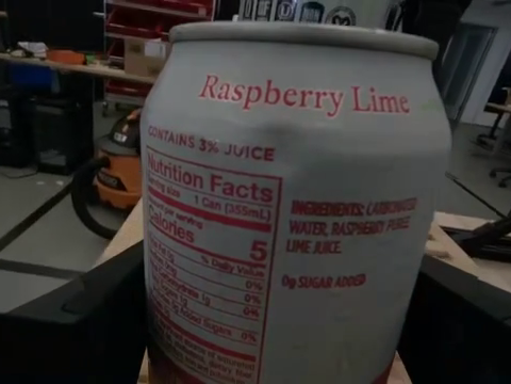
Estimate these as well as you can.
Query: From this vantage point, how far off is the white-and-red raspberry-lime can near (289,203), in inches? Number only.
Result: 2.1
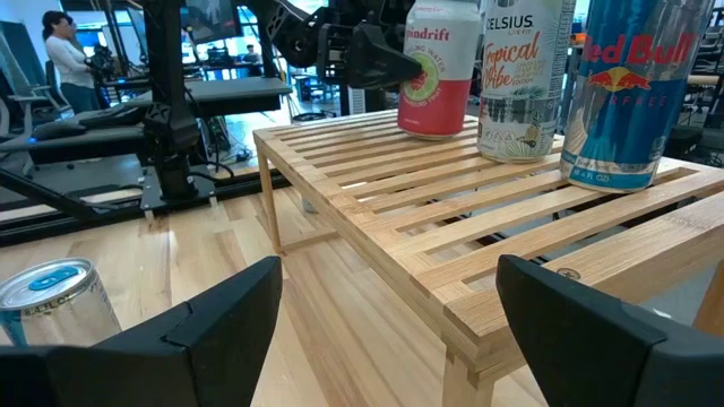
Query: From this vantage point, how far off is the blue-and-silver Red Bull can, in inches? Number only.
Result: 7.7
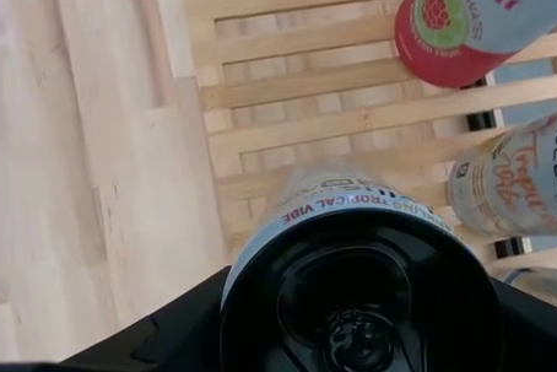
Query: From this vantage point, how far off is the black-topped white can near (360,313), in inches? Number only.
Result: 3.0
